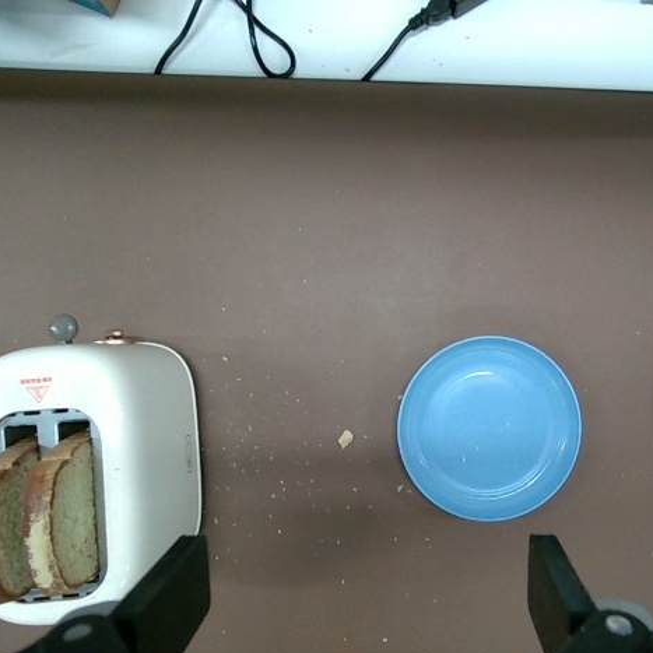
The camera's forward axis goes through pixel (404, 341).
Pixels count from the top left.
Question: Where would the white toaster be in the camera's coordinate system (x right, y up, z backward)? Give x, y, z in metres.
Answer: (-0.229, -0.038, -0.437)

